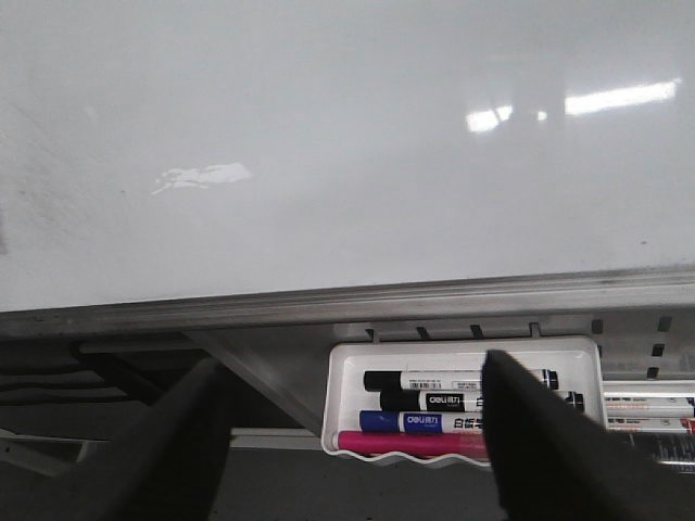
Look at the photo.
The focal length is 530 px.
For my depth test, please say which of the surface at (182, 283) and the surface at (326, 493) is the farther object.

The surface at (326, 493).

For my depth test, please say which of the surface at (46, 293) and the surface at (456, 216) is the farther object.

The surface at (46, 293).

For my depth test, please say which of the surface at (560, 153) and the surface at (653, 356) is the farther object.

The surface at (653, 356).

